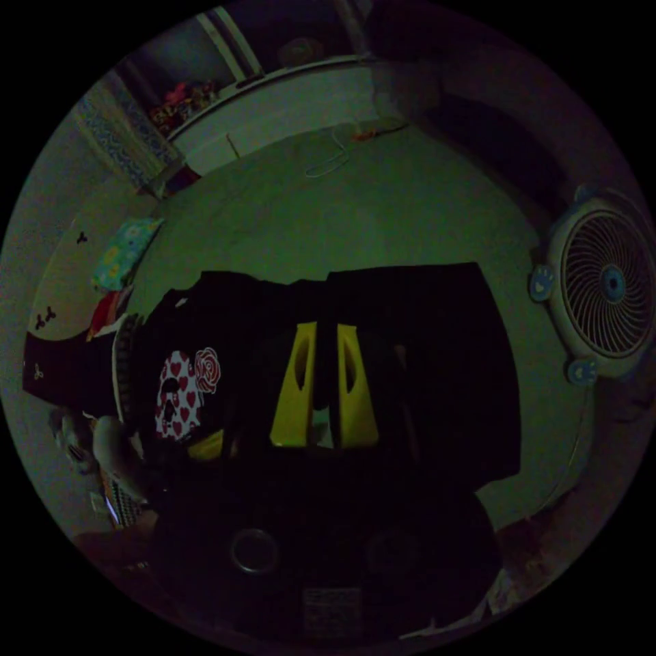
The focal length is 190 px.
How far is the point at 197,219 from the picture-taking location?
2.325ft

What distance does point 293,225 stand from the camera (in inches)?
18.88

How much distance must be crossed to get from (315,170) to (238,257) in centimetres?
45.3

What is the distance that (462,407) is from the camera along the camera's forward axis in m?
0.250

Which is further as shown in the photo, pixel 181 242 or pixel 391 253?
pixel 181 242

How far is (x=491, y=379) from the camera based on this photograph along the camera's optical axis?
0.246 metres

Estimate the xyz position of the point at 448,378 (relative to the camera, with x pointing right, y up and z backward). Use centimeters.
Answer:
(18.9, -7.0, -26.9)

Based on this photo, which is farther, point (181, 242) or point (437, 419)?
point (181, 242)

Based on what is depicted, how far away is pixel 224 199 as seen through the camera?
69.2 cm

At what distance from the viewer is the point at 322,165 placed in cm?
58.2

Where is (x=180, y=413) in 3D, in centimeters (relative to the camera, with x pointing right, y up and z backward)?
(-40.4, -21.1, -40.3)

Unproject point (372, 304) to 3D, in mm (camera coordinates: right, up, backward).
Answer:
(74, 53, -332)

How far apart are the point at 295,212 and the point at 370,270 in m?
0.328

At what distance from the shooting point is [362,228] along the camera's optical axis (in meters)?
0.413

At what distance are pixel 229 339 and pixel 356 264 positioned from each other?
1.063 feet

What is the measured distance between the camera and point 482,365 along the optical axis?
25.8 centimetres

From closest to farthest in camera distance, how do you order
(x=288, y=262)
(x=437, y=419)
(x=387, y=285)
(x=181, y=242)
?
(x=437, y=419), (x=387, y=285), (x=288, y=262), (x=181, y=242)

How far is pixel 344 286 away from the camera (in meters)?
0.352

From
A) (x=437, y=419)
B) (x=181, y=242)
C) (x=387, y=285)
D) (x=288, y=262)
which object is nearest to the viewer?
(x=437, y=419)

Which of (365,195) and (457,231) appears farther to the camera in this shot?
(365,195)

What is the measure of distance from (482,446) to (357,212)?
1.853ft

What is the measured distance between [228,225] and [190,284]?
0.840 feet

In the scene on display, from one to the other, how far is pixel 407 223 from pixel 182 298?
0.675 metres
